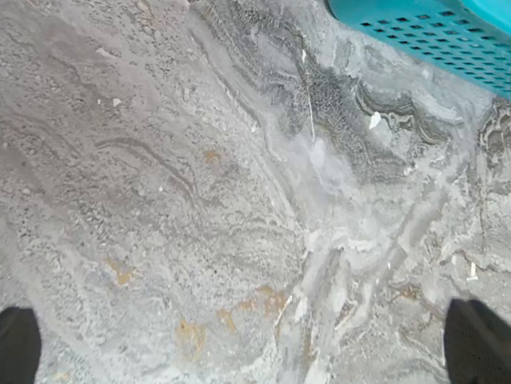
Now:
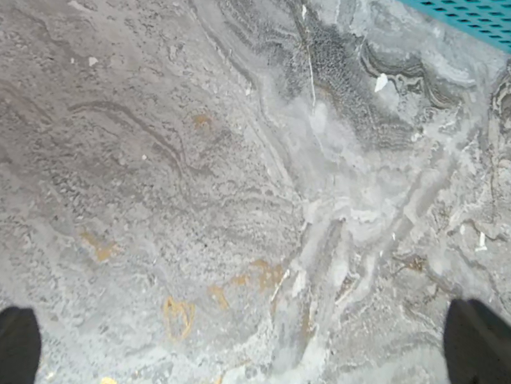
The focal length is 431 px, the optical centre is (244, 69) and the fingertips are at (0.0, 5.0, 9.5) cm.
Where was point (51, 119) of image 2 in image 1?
[80, 154]
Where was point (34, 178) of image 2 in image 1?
[64, 208]
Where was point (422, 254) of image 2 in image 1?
[416, 283]
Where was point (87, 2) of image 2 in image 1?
[112, 50]
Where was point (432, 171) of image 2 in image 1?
[424, 203]
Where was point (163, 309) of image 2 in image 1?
[177, 331]
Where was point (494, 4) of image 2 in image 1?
[474, 50]
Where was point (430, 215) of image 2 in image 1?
[423, 246]
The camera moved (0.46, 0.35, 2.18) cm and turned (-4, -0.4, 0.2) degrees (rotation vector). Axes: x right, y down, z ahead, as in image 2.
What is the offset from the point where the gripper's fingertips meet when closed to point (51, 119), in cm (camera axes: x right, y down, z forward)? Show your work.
Match in image 1: (80, 154)
Lens distortion: small
Without the rotation = (80, 154) rotated by (4, 0.4, -0.2) degrees = (85, 123)
Disparity in x = 85 - 51 = 34 px
Pixels from centre = 85 - 244 = -159 px
Depth = (focal length × move right - pixels from centre × move ahead) / disparity = (431 × 0.46 - (-159) × 2.18) / 34 = (198.26 - (-346.62)) / 34 = 544.88 / 34 = 16.0 cm
Right of the camera ≈ -7.1 cm
Down from the camera ≈ 1.7 cm
Offset = (right, down, depth) - fingertips = (-7.1, 1.7, 16.0) - (0.0, 5.0, 9.5) = (-7.1, -3.3, 6.5) cm
Between the fingers? no
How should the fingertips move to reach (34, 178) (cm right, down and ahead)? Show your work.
Match in image 1: (64, 208)
Lens distortion: small
Without the rotation = (64, 208) rotated by (4, 0.4, -0.2) degrees = (71, 176)
Disparity in x = 71 - 34 = 37 px
Pixels from centre = 71 - 244 = -173 px
Depth = (focal length × move right - pixels from centre × move ahead) / disparity = (431 × 0.46 - (-173) × 2.18) / 37 = (198.26 - (-377.14)) / 37 = 575.4 / 37 = 15.6 cm
Right of the camera ≈ -7.5 cm
Down from the camera ≈ 3.7 cm
Offset = (right, down, depth) - fingertips = (-7.5, 3.7, 15.6) - (0.0, 5.0, 9.5) = (-7.5, -1.3, 6.1) cm
Between the fingers? no
